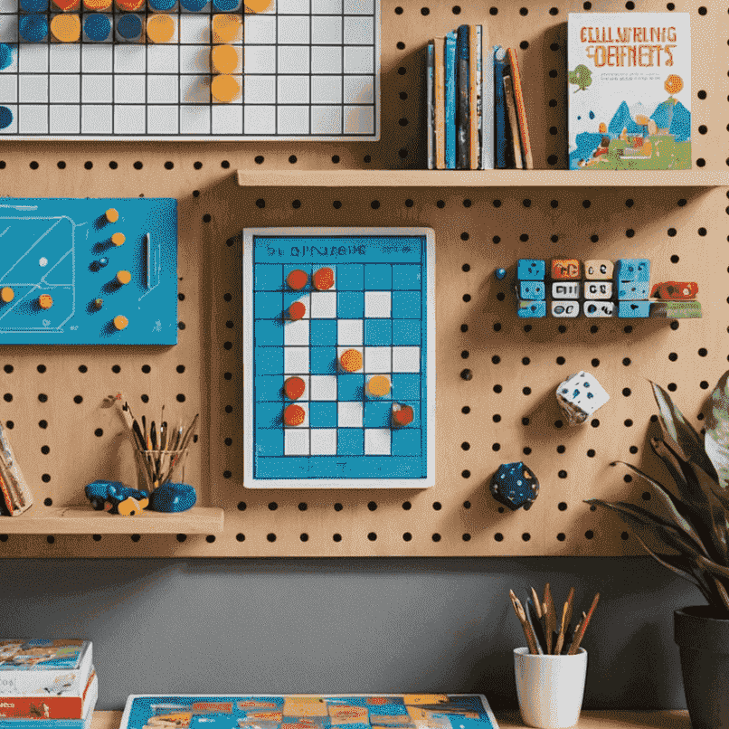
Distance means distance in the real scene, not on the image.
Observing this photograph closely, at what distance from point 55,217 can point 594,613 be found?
1.06 m

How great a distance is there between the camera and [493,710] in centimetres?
179

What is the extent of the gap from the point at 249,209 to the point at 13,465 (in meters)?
0.53

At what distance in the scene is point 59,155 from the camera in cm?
170

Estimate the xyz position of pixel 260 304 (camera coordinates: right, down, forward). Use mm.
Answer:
(-161, -94, 1713)

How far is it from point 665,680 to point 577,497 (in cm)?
33

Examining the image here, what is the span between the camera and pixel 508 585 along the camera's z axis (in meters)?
1.80

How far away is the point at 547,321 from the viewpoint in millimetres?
1761

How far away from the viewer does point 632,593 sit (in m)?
1.82

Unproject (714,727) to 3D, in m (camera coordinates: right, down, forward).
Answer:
(0.50, 0.52, 1.66)

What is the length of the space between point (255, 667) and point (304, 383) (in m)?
0.46

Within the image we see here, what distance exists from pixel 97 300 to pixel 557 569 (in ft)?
2.76

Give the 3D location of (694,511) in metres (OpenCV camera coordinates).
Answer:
(0.48, 0.21, 1.67)

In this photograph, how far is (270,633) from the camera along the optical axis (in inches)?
70.2

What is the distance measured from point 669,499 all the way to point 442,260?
49 centimetres

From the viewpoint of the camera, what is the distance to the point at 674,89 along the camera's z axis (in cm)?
171

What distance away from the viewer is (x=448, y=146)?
1614 millimetres

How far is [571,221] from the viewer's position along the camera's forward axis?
1747mm
